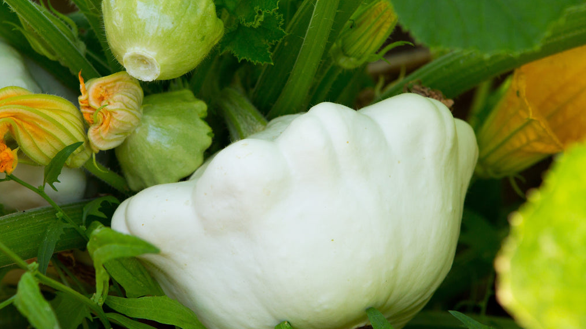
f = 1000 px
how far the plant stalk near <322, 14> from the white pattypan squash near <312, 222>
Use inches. They're about 3.6 in apart.
